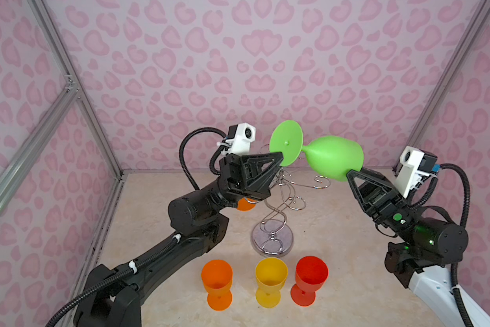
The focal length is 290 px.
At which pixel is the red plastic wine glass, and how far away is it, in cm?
(311, 272), 79.1 cm
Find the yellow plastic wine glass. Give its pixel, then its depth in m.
(271, 275), 0.830 m
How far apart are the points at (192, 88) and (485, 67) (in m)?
0.868
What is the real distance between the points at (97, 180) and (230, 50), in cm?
68.6
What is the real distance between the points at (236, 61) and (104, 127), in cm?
54.8
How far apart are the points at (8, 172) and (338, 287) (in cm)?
93.3
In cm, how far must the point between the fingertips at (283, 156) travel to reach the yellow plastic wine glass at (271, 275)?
44.8
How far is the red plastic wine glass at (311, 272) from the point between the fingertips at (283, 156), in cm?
42.2
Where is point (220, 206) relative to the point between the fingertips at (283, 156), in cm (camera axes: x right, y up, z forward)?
-11.0, -8.5, 7.8
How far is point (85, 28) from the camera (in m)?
0.841
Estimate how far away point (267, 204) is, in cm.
85.4
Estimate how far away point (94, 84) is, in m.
0.966
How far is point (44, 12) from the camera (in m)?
0.779
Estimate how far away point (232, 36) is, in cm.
87.3
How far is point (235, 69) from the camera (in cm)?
94.9
